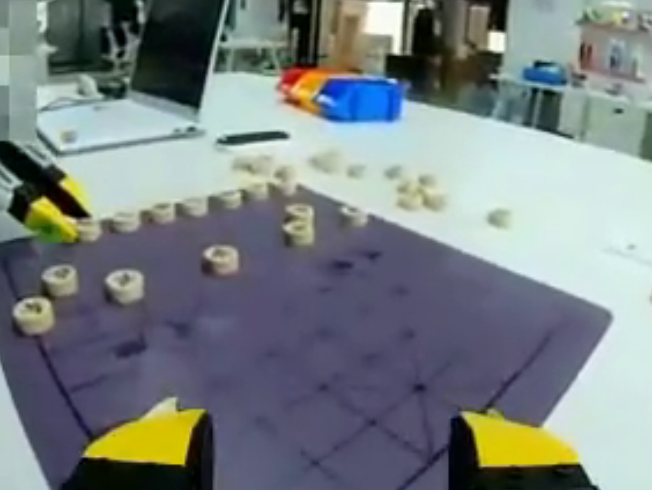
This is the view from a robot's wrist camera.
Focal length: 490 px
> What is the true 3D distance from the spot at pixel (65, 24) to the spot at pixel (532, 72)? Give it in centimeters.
497.9
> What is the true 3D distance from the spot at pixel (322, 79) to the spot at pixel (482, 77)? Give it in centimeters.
423.7
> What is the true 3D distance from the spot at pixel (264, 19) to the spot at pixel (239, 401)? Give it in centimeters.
554.6
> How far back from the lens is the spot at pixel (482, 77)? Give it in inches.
185.8
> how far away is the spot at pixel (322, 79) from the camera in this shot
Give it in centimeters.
106.6
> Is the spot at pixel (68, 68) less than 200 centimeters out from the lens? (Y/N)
N
